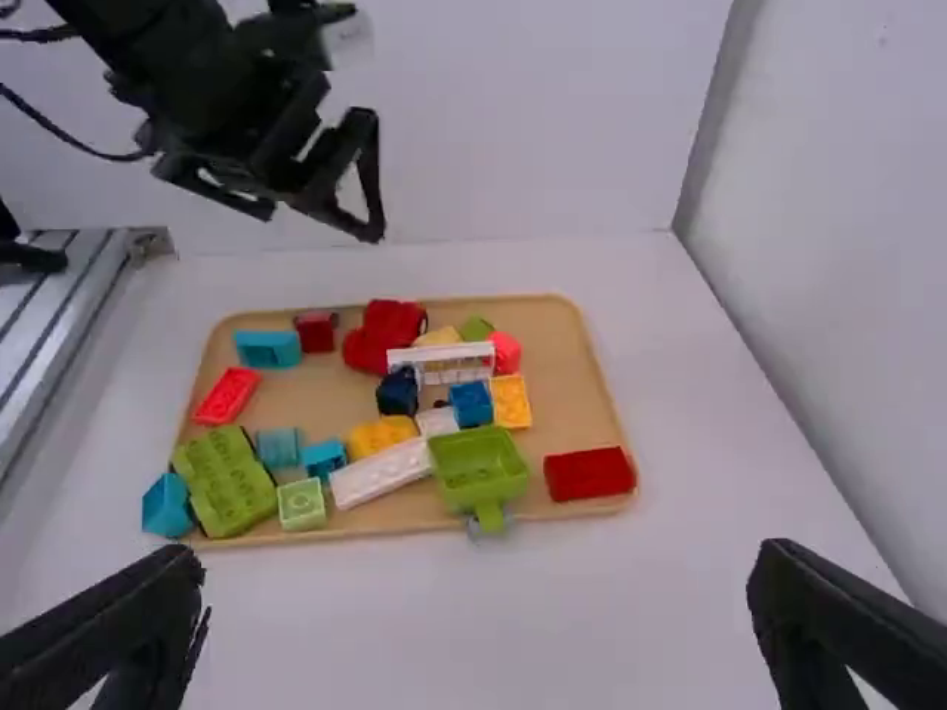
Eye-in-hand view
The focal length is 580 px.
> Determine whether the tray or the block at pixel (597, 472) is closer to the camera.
The block
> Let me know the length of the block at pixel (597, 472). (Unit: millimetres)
70 mm
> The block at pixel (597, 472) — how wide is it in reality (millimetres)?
37 mm
